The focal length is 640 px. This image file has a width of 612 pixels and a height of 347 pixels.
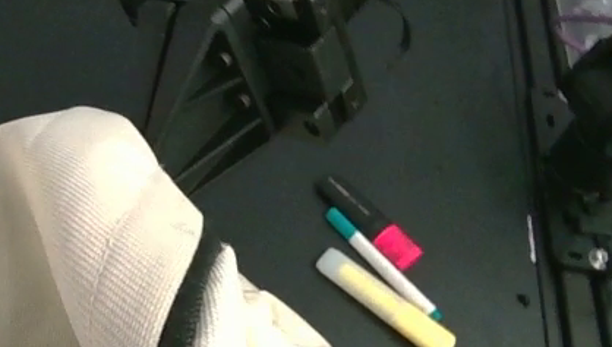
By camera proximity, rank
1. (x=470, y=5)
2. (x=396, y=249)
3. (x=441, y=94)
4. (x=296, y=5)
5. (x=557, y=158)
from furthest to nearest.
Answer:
(x=470, y=5)
(x=441, y=94)
(x=557, y=158)
(x=396, y=249)
(x=296, y=5)

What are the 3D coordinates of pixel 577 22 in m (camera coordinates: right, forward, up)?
(0.291, 0.748, 0.166)

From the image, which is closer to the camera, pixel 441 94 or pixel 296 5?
pixel 296 5

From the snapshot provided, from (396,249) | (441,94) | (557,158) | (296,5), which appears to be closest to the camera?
(296,5)

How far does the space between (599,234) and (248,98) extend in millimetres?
433

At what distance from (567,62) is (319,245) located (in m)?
0.35

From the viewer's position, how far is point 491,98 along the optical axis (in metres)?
0.68

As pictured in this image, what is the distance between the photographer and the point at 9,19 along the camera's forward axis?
658 mm

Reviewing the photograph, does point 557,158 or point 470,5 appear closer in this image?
point 557,158

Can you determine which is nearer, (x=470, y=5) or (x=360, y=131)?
(x=360, y=131)

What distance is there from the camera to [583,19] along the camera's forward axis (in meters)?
0.75

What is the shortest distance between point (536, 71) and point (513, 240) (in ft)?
0.69

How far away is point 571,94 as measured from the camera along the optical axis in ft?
1.79

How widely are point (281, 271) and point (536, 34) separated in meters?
0.40

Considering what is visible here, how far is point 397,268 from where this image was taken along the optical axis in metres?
0.55

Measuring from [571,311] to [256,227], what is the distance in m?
0.26

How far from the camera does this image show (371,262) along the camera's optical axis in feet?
1.79

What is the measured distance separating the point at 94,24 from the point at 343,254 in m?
0.37

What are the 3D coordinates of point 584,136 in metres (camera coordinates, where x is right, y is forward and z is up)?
(0.223, 0.564, 0.031)

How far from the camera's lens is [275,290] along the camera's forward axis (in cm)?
52.6

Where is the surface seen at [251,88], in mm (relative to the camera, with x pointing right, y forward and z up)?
(-22, 248, 33)

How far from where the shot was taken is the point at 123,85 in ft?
2.05

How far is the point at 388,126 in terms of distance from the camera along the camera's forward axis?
2.091 ft
